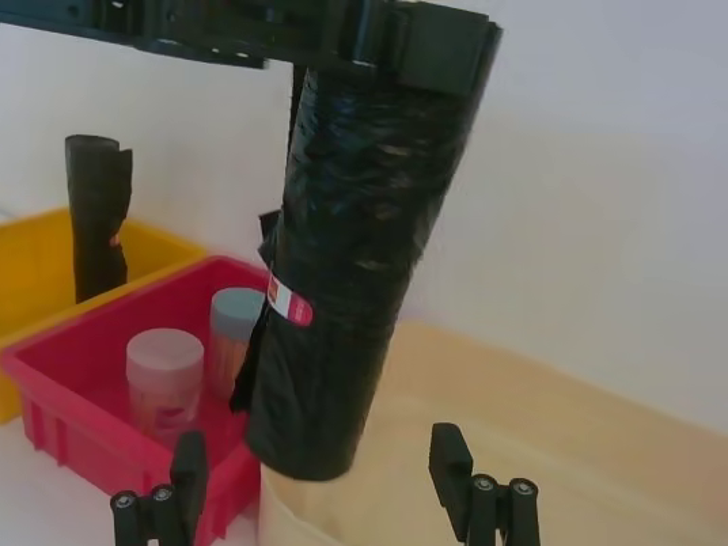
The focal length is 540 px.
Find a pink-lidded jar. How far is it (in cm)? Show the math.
Location: (165, 356)
Edge pixels: (131, 387), (200, 387)
Span in the image = 200 − 131 = 69 px
Real span ≈ 4.4 cm
Distance from the camera = focal length × real span ÷ span in the image = 540 × 4.4 ÷ 69 = 34.4 cm
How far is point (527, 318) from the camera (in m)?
0.42
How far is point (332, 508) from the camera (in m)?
0.37
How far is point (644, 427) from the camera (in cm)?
39.9
